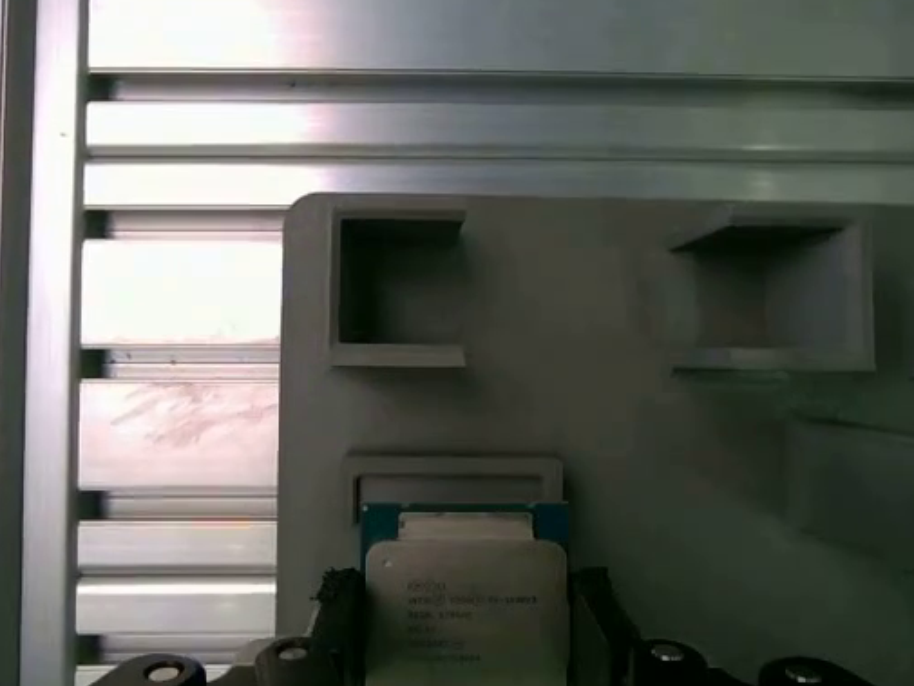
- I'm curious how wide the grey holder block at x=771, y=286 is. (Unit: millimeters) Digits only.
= 50
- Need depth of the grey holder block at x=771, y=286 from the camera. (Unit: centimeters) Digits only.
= 19.6
